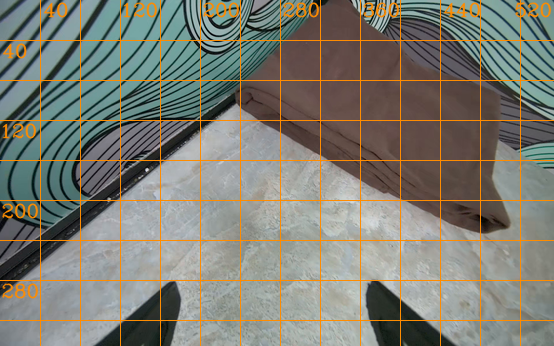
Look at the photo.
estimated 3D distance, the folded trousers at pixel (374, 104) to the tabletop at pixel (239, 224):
0.240 metres.
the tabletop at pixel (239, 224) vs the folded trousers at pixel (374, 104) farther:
The folded trousers.
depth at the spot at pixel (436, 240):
0.237 metres.
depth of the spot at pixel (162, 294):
0.081 metres.
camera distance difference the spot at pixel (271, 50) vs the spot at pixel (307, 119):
0.141 metres.
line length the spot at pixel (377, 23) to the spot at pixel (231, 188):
0.413 metres.
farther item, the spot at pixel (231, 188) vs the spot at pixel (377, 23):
The spot at pixel (377, 23).
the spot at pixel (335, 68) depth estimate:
0.286 metres.
